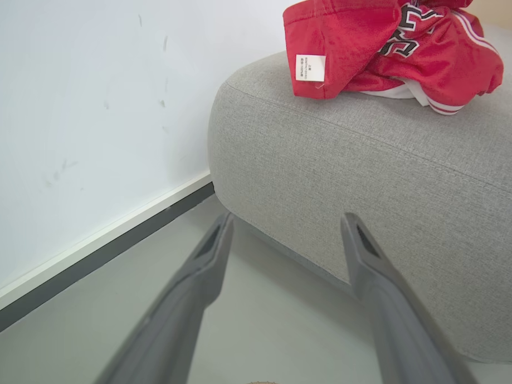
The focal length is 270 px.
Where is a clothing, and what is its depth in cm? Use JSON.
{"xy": [391, 50], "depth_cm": 29.2}
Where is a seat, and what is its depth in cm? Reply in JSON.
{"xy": [430, 184], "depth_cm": 27.9}
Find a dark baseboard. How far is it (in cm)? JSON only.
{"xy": [77, 271], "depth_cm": 46.8}
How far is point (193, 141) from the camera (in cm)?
56.3
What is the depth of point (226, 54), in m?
0.537
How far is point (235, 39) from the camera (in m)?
0.536
